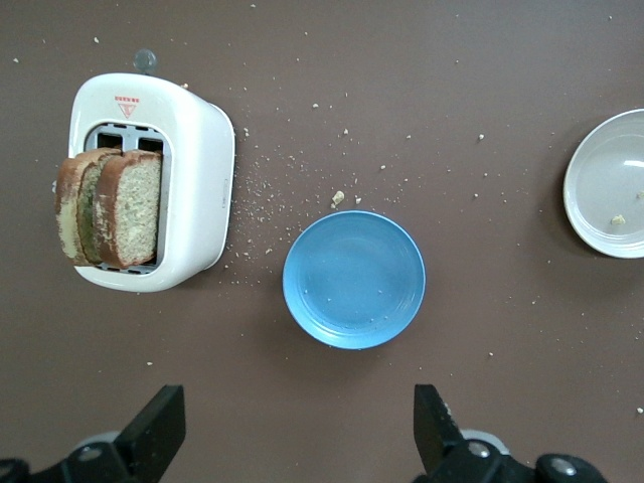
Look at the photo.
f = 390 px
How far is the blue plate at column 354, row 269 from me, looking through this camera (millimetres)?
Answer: From the lens, the blue plate at column 354, row 269 is about 557 millimetres away.
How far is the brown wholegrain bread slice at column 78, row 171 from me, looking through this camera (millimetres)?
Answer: From the lens, the brown wholegrain bread slice at column 78, row 171 is about 328 millimetres away.
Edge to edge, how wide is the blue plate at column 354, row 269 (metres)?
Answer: The span of the blue plate at column 354, row 269 from edge to edge is 0.196 metres.
